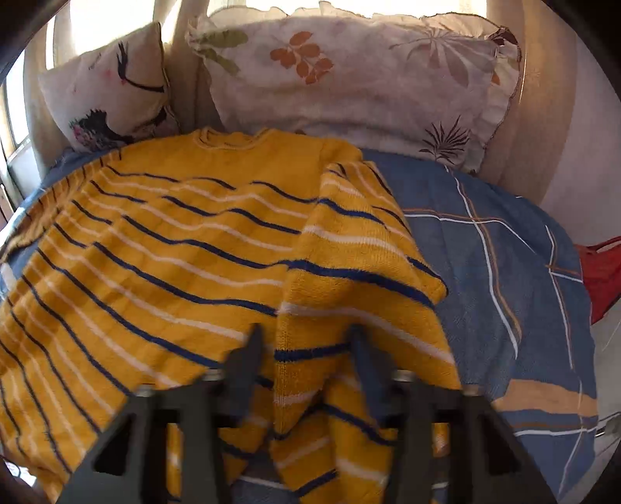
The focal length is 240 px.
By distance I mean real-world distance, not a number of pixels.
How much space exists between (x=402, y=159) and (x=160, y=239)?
0.323m

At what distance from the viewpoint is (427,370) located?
0.096 metres

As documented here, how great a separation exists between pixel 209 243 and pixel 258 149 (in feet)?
0.565

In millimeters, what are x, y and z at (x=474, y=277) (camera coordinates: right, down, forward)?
(148, 11, 179)

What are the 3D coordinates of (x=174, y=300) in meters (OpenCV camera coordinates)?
(-0.096, 0.025, 0.151)

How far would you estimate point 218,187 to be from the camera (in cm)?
22.4

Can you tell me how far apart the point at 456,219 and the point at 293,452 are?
0.270 metres

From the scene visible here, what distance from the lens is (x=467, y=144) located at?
0.935 ft

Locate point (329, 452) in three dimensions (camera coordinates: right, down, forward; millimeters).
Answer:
(11, 102, 101)

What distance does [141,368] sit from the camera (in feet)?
0.376

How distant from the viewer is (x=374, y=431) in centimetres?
8.8

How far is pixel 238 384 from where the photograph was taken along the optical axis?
0.076m

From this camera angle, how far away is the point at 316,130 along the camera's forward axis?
1.051 feet

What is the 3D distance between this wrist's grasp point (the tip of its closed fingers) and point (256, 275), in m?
0.060

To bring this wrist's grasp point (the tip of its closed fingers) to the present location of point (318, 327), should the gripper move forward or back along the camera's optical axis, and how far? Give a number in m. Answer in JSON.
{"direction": "back", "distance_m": 0.021}

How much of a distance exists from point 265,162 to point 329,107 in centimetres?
13.0

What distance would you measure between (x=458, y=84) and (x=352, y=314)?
0.331 metres

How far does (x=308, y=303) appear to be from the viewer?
0.106 m

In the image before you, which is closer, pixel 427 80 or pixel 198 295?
pixel 198 295

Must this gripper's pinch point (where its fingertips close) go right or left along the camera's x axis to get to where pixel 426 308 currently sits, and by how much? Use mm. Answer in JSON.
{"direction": "right", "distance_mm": 56}

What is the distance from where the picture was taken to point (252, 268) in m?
0.172

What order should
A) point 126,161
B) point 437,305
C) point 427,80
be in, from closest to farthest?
point 437,305 < point 427,80 < point 126,161

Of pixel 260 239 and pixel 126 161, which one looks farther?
pixel 126 161

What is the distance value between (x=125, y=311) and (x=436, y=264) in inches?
10.32

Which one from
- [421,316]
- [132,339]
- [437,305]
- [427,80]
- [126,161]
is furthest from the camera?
[126,161]

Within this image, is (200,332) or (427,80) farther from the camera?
(427,80)

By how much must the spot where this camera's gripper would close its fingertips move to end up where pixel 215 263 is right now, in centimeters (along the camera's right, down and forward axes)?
(-7.1, -3.7, 4.2)
